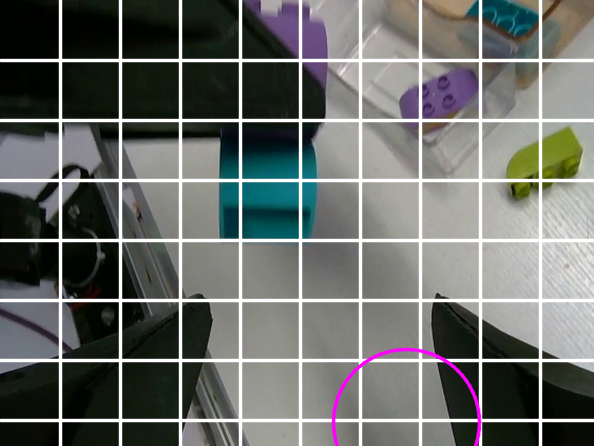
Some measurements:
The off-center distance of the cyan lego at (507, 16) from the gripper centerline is 12.7 centimeters to the right.
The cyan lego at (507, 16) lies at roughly 29.5 centimeters from the camera.
